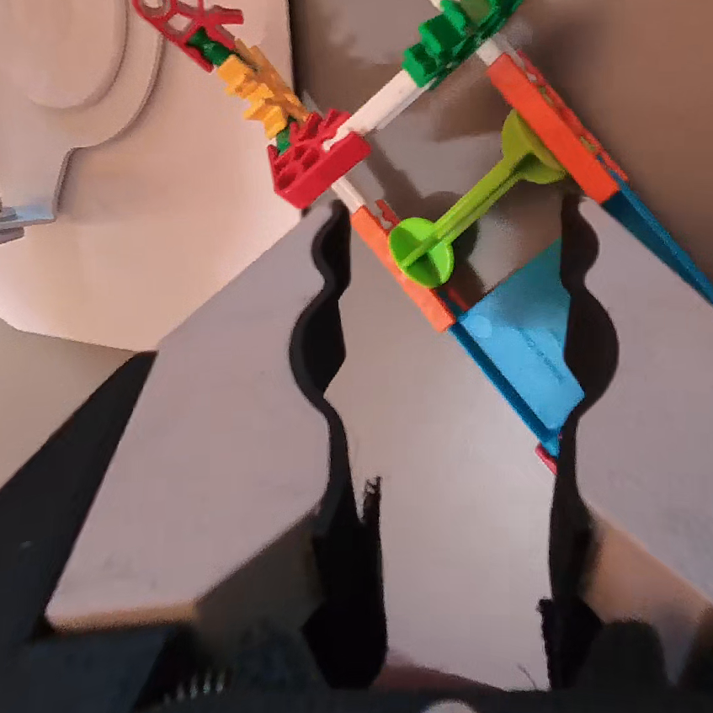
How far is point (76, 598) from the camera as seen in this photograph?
0.071m

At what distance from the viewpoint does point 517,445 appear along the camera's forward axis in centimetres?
18.3

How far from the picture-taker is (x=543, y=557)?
0.190 metres

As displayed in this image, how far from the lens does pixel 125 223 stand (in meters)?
0.237

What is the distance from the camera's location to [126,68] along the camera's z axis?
209 mm

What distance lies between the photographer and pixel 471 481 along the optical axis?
19.5cm

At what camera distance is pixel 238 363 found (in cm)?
9.4
